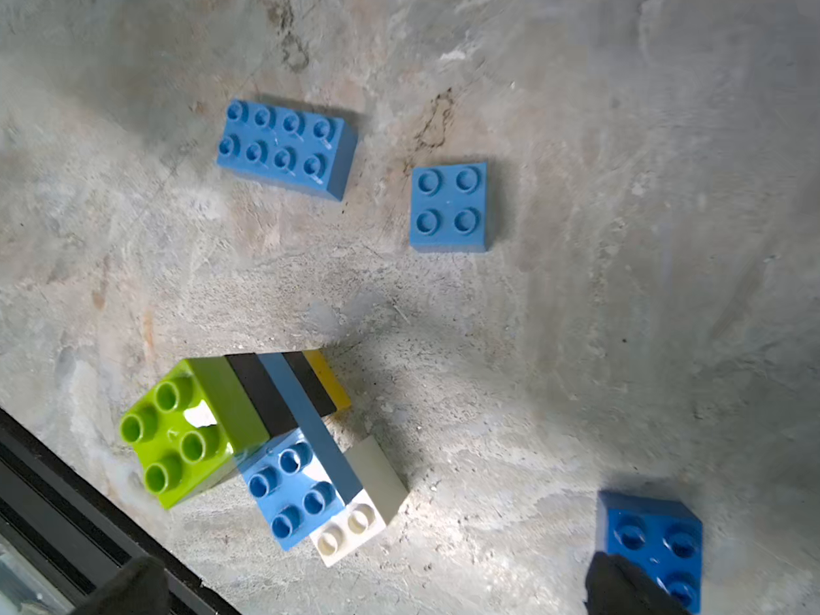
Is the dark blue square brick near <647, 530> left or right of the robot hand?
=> right
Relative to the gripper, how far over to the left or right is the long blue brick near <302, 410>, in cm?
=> 2.6 centimeters to the left
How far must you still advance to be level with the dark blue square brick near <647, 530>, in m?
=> 0.055 meters
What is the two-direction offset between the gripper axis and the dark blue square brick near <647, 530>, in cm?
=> 10.3 centimeters to the right, 4.9 centimeters down
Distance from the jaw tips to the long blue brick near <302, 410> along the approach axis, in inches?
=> 3.0 inches
